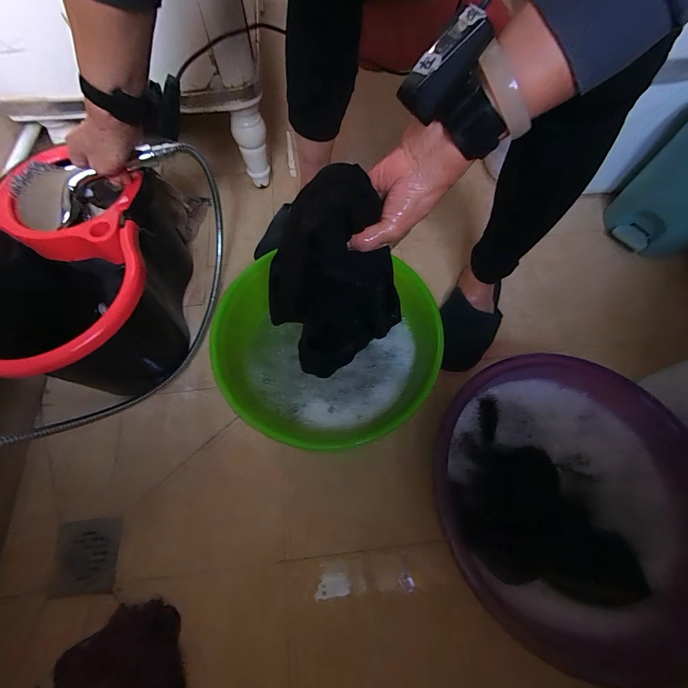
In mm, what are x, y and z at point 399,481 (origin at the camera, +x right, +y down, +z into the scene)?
(95, 238, 522)

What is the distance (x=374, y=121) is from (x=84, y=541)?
108.0 centimetres

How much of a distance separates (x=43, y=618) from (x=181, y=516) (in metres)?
0.22

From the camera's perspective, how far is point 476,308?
0.62 m

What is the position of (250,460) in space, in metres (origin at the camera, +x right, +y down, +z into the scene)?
(-0.167, 0.209, 0.541)

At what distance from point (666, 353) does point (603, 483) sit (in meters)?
0.30

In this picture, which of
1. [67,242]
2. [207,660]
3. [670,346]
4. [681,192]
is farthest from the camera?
[681,192]

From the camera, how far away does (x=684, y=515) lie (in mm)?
410

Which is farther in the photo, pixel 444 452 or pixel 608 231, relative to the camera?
pixel 608 231

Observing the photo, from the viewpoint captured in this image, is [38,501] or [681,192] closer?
[38,501]

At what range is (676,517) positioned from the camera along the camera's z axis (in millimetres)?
415

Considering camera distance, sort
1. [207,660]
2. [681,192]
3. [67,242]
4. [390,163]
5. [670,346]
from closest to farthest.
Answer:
[390,163]
[207,660]
[67,242]
[670,346]
[681,192]

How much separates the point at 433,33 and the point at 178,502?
1464 mm

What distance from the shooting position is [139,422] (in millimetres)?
553

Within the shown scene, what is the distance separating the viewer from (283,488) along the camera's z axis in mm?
520

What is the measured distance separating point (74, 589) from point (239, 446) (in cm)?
29.9

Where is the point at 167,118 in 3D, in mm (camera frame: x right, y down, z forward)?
(-241, -306, 418)

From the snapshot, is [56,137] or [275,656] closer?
[275,656]

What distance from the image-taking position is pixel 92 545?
0.48 m

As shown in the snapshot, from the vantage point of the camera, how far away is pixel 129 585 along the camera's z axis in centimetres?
44.7

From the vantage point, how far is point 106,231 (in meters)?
0.46

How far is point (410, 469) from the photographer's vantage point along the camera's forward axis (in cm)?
52.5

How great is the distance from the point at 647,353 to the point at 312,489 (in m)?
0.67
